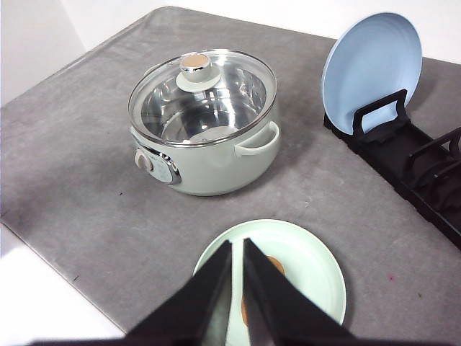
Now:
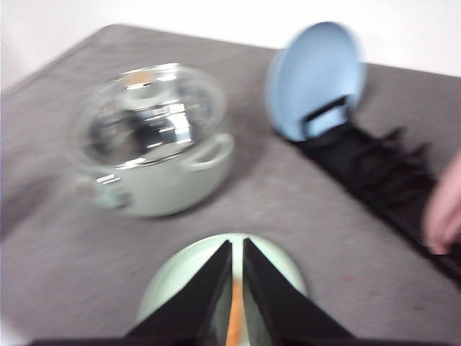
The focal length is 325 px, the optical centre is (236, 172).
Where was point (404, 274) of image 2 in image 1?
[451, 279]
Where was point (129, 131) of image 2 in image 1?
[182, 111]
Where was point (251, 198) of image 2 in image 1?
[296, 188]
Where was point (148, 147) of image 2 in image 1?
[199, 128]
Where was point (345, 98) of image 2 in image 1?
[403, 94]
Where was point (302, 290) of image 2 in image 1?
[340, 284]
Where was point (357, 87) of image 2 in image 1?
[416, 83]
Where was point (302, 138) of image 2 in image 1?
[353, 131]
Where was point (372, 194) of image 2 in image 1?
[423, 195]
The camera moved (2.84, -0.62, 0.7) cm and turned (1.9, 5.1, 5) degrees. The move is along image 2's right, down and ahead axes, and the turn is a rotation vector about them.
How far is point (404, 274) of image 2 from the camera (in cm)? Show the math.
Match in image 1: (451, 279)
Lens distortion: small
Without the rotation = (451, 279) rotated by (-1.9, -5.1, -5) degrees = (422, 268)
Parallax in x = 422 - 404 = 18 px
Pixels from centre = 422 - 236 = 186 px
Depth = (focal length * move right - pixels from centre * move ahead) / parallax = (325 * 2.84 - 186 * 0.7) / 18 = (923 - 130.2) / 18 = 792.8 / 18 = 44.0 cm
